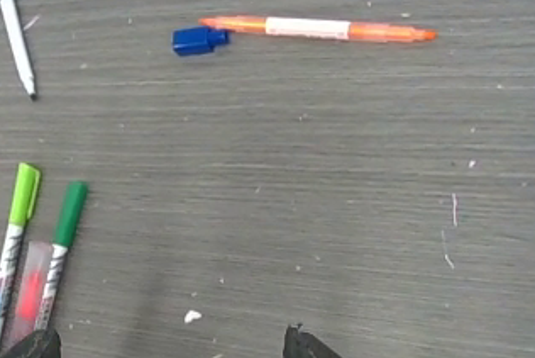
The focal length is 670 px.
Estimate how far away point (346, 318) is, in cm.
35.2
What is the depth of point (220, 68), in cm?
40.1
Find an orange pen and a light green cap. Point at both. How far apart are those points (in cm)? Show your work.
Orange pen: pixel (295, 27), depth: about 37.8 cm
Light green cap: pixel (27, 177), depth: about 43.7 cm
Gap in the image plane: about 18.2 cm
Depth gap = 43.7 - 37.8 = 5.9 cm
Distance = sqrt(gap in the image plane^2 + depth gap^2) = sqrt(18.2^2 + 5.9^2) = 19.1 cm
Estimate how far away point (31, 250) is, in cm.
44.0
